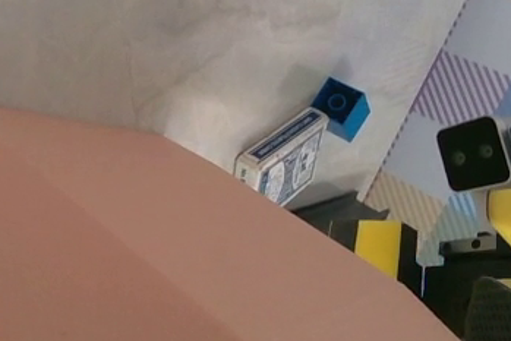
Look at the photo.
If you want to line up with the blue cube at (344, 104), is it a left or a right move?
right
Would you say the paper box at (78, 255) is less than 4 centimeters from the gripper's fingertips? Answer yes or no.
no
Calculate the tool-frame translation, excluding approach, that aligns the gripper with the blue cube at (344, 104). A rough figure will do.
right: 13 centimeters, down: 13 centimeters
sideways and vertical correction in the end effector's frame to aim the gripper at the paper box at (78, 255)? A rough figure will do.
left: 3 centimeters, down: 3 centimeters
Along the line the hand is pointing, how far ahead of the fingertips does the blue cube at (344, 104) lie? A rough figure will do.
about 33 centimeters
